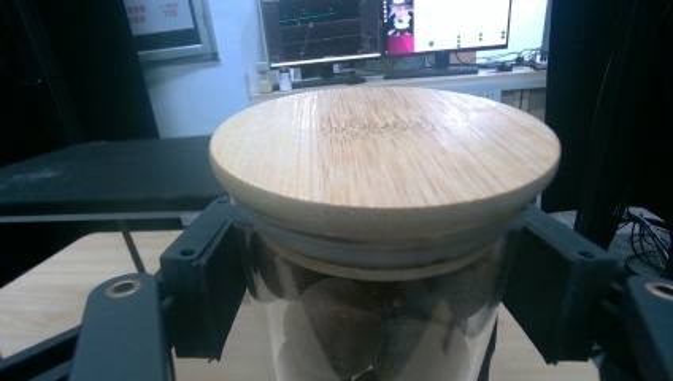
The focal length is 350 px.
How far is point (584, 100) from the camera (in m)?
1.217
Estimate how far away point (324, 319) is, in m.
0.066
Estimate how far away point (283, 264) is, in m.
0.065
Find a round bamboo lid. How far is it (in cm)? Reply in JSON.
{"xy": [361, 162], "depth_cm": 6.0}
